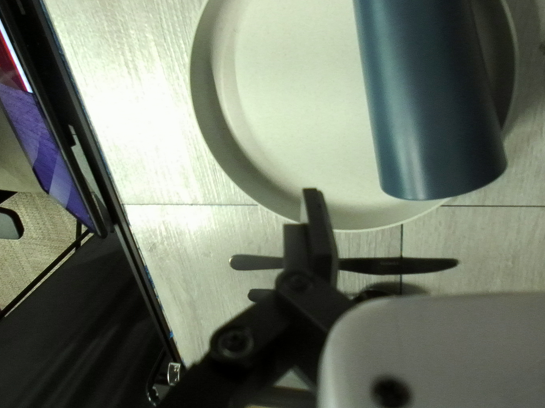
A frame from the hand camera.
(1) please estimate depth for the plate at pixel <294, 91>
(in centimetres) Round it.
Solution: 35
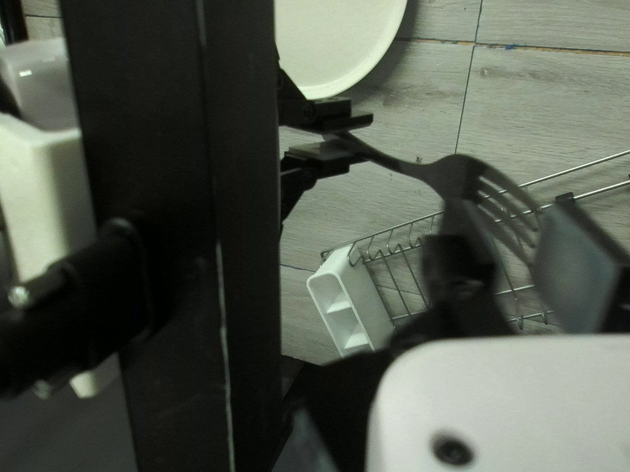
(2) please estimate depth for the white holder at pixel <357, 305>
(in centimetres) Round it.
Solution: 56
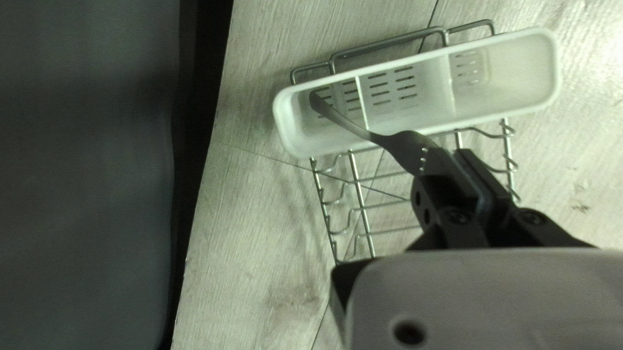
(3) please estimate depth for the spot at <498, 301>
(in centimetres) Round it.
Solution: 7
